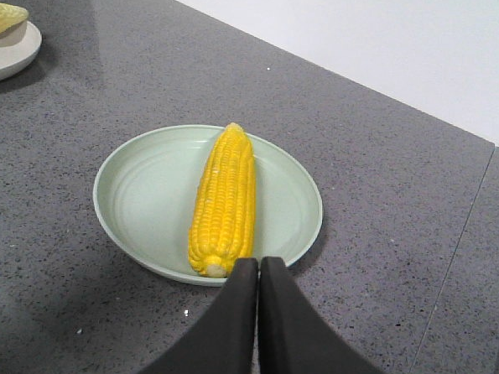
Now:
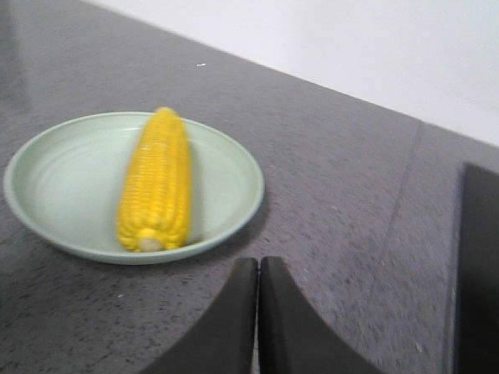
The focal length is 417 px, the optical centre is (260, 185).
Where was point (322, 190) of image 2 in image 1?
[381, 220]
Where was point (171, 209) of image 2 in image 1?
[237, 239]
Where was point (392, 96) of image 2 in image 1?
[463, 114]
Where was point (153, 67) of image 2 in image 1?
[224, 70]
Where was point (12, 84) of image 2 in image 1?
[95, 84]
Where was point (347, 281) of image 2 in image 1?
[398, 324]
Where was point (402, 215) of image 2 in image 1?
[462, 255]
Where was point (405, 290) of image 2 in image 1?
[457, 339]
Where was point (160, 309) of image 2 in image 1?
hidden
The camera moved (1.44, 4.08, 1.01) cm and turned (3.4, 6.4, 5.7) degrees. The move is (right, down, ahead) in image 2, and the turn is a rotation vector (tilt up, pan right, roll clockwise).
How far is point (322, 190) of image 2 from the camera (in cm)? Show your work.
Same point in image 1: (381, 220)
Lens distortion: small
Without the rotation = (381, 220) rotated by (-3.4, -6.4, -5.7) degrees = (337, 234)
Parallax in y = 234 − 190 = 44 px
Pixels from centre = 234 − 185 = 49 px
Depth = (focal length × move down − pixels from centre × move ahead) / parallax = (417 × 4.08 − 49 × 1.01) / 44 = (1701.36 − 49.49) / 44 = 1651.87 / 44 = 37.5 cm
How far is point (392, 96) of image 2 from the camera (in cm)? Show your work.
Same point in image 1: (463, 114)
Lens distortion: small
Without the rotation = (463, 114) rotated by (-3.4, -6.4, -5.7) degrees = (400, 125)
Parallax in y = 125 − 96 = 29 px
Pixels from centre = 125 − 185 = -60 px
Depth = (focal length × move down − pixels from centre × move ahead) / parallax = (417 × 4.08 − (-60) × 1.01) / 29 = (1701.36 − (-60.6)) / 29 = 1761.96 / 29 = 60.8 cm
